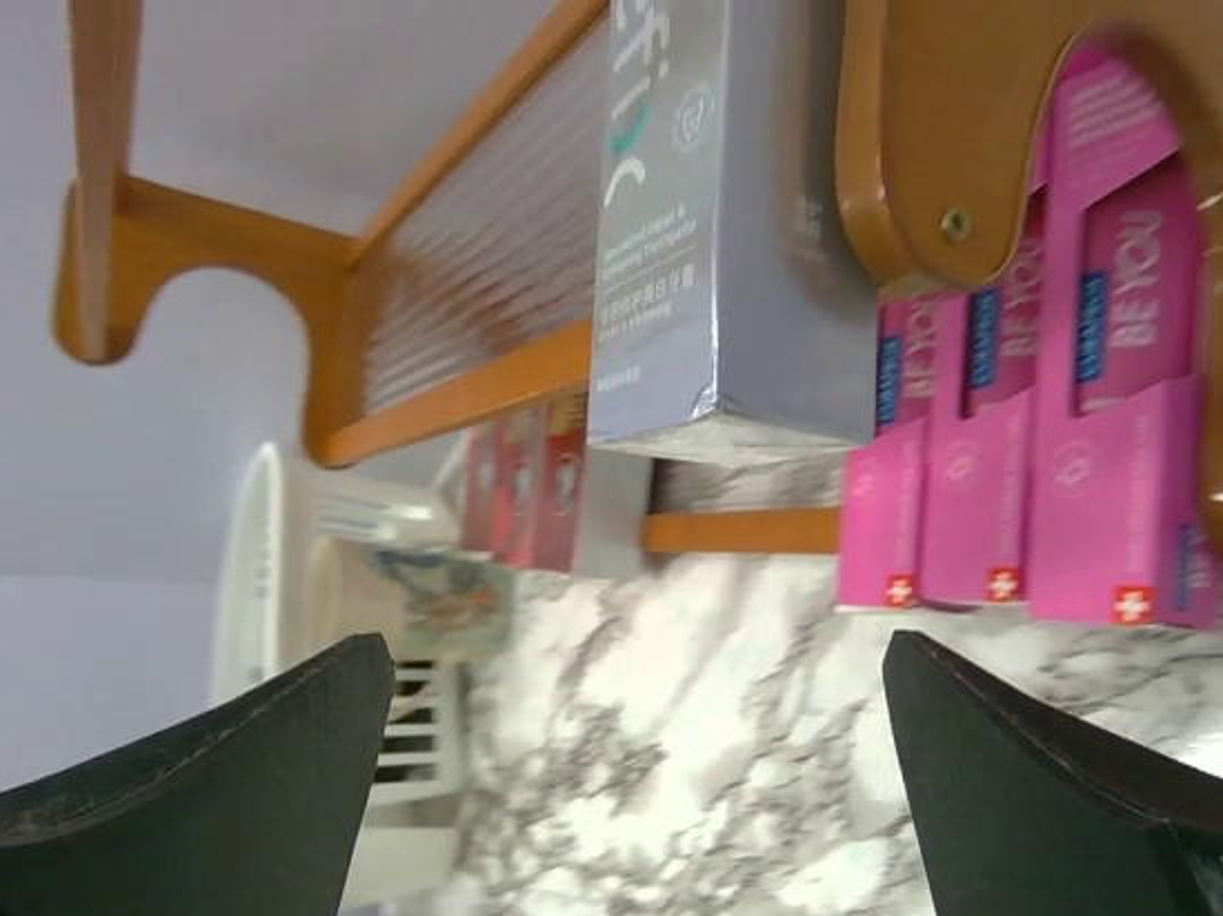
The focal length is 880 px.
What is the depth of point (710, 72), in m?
0.149
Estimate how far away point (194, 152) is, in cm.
48.5
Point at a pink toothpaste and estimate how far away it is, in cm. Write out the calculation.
Pixel: (1139, 283)
Opposite edges: (1138, 178), (1138, 392)
Apparent size = 392 - 178 = 214 px
Real size ~ 6.0 cm
Depth = focal length * real size / apparent size = 880 * 6.0 / 214 = 24.7 cm
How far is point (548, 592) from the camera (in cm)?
63.0
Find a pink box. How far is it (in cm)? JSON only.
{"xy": [1119, 554], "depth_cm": 22.3}
